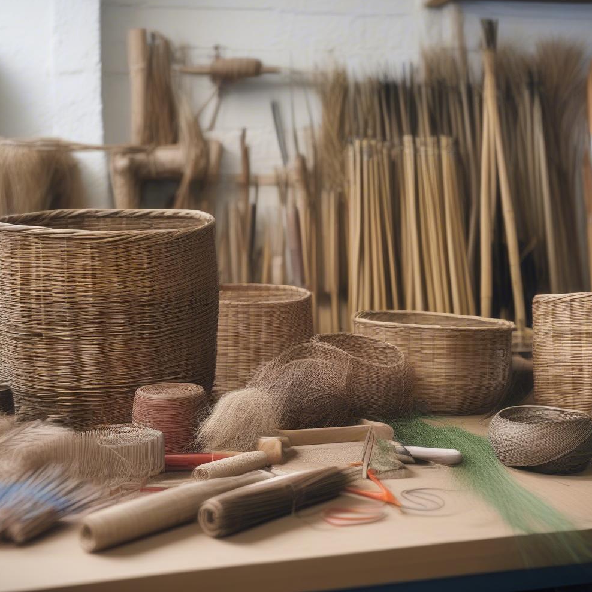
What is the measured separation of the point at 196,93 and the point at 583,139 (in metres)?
1.68

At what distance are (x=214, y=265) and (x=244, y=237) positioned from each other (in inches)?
57.4

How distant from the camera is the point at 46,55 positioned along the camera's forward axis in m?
2.54

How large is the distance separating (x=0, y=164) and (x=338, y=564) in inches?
77.5

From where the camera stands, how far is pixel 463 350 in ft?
4.88

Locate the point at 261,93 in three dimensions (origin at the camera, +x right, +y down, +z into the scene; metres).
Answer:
(-0.14, -0.82, 2.81)

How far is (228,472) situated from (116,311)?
33cm

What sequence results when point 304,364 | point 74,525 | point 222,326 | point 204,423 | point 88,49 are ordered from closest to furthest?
point 74,525 → point 204,423 → point 304,364 → point 222,326 → point 88,49

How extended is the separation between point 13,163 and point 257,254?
95 cm

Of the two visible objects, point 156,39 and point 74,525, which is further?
point 156,39

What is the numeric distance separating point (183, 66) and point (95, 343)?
74.2 inches

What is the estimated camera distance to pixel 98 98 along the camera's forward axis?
2.55 meters

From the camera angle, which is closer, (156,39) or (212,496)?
(212,496)

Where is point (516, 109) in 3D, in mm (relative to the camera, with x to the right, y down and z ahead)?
(917, -775, 2887)

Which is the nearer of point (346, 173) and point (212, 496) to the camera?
point (212, 496)

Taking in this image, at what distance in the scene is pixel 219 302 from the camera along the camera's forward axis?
1.64 m

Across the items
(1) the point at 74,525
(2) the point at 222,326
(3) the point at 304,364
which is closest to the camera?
(1) the point at 74,525

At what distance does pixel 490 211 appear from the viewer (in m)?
2.74

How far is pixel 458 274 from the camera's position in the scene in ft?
8.80

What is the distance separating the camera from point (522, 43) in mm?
2985

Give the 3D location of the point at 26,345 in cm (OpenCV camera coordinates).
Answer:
(-45, 8, 114)

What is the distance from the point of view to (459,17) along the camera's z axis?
2929mm

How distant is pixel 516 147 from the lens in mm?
2897
